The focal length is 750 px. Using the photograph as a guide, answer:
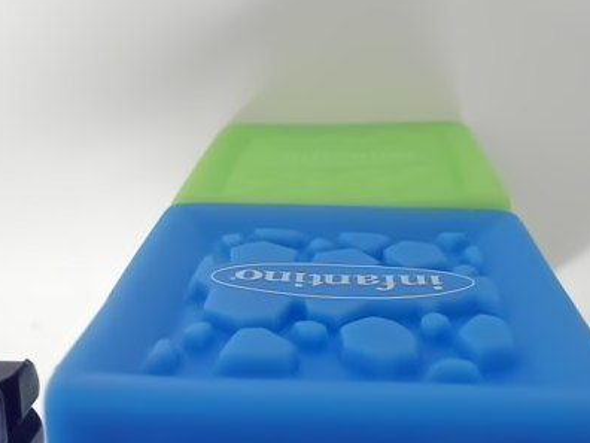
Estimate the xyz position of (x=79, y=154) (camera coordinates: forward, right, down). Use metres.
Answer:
(0.173, -0.048, -0.015)

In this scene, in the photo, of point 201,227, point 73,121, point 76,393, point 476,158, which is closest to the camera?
point 76,393

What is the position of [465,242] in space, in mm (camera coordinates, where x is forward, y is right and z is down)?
(107, 24, 3)

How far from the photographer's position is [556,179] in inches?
6.58

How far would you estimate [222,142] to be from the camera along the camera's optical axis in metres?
0.159

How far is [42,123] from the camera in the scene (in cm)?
17.2

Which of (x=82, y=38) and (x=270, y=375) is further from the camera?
(x=82, y=38)

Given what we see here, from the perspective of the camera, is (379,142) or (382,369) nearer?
(382,369)

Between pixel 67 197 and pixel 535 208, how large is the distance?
4.22 inches

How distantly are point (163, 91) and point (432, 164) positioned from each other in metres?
0.064

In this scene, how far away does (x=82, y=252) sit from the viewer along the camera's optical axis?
7.15 inches

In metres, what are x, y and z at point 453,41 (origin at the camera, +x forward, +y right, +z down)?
(0.158, 0.034, -0.039)

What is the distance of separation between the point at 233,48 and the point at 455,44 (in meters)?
0.048

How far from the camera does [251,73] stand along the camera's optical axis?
6.46 inches

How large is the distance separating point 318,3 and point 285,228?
0.067m

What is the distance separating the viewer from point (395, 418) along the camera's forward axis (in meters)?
0.069

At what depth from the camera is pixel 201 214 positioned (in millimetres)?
114

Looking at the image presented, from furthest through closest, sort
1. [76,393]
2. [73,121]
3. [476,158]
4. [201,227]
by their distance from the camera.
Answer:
1. [73,121]
2. [476,158]
3. [201,227]
4. [76,393]

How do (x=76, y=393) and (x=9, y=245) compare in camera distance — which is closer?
(x=76, y=393)

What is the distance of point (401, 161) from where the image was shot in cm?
14.1

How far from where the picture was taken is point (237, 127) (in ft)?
0.549

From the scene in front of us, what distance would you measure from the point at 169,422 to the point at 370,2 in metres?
0.111
